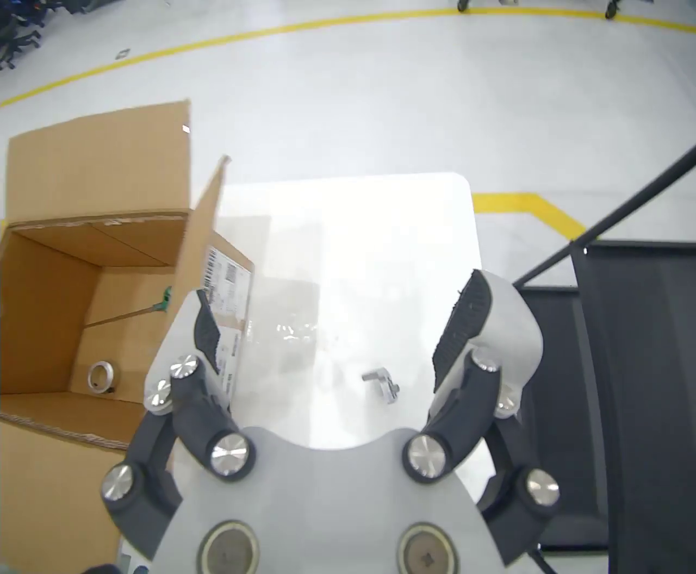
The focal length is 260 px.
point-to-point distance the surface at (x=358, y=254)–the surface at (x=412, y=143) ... 106.7 centimeters
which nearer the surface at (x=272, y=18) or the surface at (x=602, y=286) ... The surface at (x=602, y=286)
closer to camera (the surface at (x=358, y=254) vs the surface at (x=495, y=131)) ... The surface at (x=358, y=254)
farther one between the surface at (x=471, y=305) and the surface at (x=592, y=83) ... The surface at (x=592, y=83)
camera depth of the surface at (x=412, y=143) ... 121.8 centimeters
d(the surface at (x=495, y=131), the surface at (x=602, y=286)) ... 100.4 centimeters
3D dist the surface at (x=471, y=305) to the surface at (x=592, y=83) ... 202.9 centimeters
